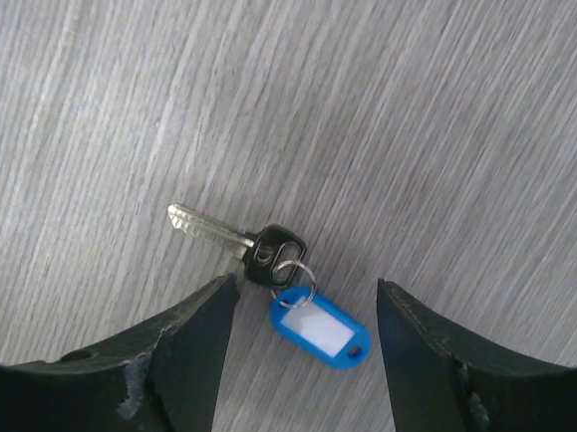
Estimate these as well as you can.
1. I need to know whether the silver key near (x=196, y=224) is less than 2.3 cm from the hand's fingertips.
no
2. Distance of the blue tag from the lens? (in centimetres)
16
